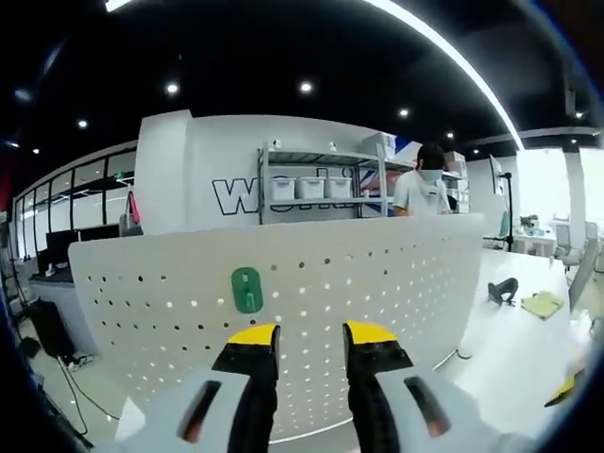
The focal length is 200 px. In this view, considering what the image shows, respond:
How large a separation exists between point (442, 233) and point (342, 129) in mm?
3092

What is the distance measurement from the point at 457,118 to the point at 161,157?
4.944 meters

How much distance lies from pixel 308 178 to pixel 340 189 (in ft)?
1.294

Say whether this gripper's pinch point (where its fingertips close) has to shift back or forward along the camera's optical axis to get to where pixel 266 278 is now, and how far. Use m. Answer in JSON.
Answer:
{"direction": "forward", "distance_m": 0.048}

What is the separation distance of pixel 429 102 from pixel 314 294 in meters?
3.722

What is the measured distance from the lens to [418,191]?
1389mm

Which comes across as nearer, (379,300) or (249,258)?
(249,258)

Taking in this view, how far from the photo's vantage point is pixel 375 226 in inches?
8.15

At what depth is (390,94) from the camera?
234.0cm

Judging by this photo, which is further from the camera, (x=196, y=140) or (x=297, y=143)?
(x=297, y=143)

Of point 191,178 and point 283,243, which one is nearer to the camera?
point 283,243

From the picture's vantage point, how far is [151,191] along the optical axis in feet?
5.873

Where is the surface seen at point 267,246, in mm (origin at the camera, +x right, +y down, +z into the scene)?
(-34, 13, 170)

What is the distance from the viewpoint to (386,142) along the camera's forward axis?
2553 mm

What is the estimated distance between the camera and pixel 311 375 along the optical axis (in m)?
0.200

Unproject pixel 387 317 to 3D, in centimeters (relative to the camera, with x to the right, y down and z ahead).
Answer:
(10.6, 11.3, 23.0)

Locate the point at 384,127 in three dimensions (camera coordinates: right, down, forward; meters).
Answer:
(1.466, -1.949, 3.197)

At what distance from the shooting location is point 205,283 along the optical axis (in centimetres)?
15.4

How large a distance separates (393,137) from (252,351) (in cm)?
329.0

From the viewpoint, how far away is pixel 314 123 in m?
2.700

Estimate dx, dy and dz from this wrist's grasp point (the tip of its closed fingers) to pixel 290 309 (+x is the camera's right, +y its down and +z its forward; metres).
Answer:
(-0.013, 0.025, 0.058)

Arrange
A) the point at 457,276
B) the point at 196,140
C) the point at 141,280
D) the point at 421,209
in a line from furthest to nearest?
the point at 196,140
the point at 421,209
the point at 457,276
the point at 141,280

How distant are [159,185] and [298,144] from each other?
1.921m

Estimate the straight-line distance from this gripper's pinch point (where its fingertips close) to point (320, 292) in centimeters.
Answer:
7.0

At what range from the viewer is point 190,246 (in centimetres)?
14.7

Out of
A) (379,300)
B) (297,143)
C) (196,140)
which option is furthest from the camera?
(297,143)

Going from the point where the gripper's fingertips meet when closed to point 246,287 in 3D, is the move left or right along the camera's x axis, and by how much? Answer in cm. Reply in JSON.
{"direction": "left", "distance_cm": 5.0}
